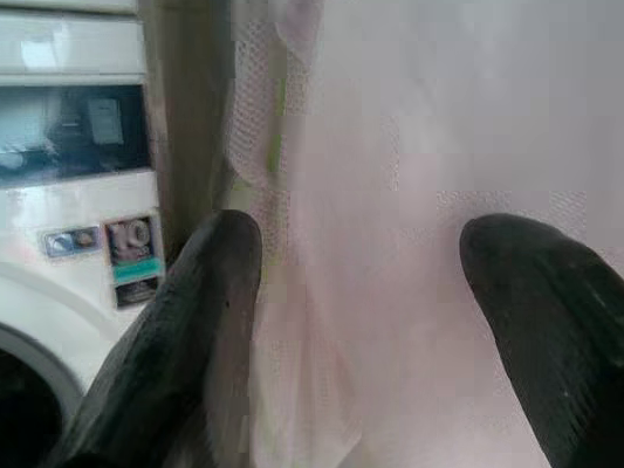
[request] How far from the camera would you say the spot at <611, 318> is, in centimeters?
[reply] 6.0 cm
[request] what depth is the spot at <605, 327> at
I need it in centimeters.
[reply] 6.0 cm
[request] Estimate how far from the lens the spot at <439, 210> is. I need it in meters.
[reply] 0.111 m
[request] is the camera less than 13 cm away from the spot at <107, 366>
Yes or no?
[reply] yes
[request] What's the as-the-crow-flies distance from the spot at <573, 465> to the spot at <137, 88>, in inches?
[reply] 17.3 in
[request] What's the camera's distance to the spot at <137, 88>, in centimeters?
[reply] 42.4 cm
